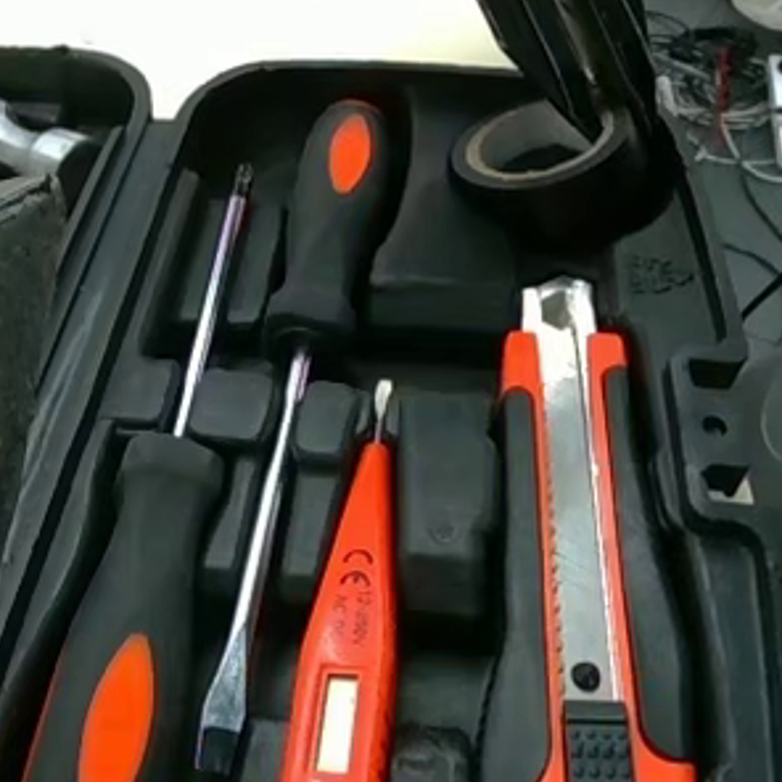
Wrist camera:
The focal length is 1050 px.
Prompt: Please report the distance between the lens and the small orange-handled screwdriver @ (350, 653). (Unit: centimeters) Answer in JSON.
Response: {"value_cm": 19}

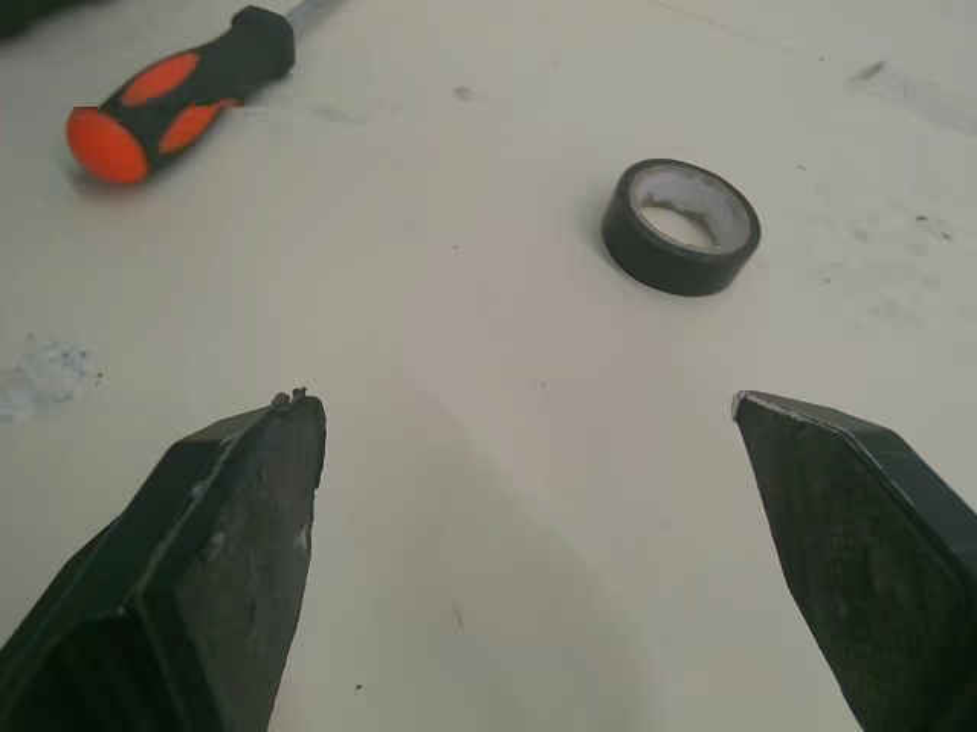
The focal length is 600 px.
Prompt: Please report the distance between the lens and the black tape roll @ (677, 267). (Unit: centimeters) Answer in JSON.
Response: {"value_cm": 19}

